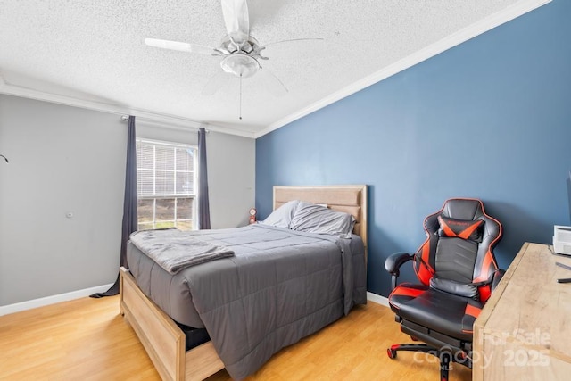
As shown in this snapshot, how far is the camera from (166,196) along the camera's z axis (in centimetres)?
376

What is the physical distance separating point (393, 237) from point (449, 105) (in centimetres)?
135

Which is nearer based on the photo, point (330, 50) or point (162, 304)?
point (162, 304)

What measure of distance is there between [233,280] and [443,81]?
2442 millimetres

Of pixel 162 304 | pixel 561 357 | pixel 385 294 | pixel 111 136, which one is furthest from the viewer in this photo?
pixel 111 136

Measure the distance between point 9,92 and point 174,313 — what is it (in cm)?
318

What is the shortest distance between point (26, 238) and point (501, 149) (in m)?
4.76

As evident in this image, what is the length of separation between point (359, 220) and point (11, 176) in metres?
3.92

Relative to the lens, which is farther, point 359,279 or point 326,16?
point 359,279

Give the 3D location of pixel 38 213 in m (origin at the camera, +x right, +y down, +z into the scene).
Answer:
(-2.87, 0.27, 2.73)

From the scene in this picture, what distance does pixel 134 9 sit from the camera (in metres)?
1.61

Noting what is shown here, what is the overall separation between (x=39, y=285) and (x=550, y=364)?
413 centimetres

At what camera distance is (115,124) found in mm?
3248

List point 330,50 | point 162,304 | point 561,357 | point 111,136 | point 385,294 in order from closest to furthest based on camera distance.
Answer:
point 561,357
point 162,304
point 330,50
point 385,294
point 111,136

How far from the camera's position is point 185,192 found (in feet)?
13.1

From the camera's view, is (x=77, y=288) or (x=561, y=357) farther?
(x=77, y=288)

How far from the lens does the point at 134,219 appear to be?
3.25m

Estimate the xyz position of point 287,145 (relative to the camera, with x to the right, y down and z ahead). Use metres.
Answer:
(0.04, -0.75, 3.94)

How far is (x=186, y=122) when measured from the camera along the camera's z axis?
3.88 meters

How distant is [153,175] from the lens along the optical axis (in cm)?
366

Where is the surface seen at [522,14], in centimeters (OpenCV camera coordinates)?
(172, -128, 170)

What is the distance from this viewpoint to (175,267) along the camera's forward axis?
144 cm

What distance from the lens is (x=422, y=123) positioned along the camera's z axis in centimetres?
226
